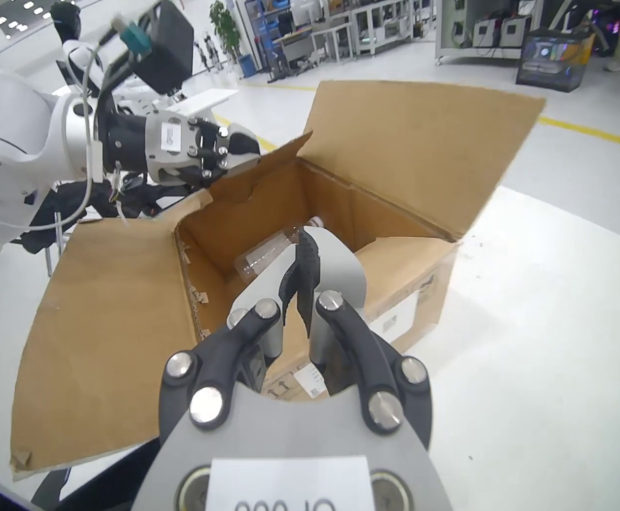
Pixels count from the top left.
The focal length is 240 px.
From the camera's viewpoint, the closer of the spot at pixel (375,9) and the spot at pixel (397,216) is the spot at pixel (397,216).
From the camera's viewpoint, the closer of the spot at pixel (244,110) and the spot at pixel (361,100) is the spot at pixel (361,100).
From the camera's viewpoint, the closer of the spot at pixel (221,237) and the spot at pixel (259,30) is the spot at pixel (221,237).
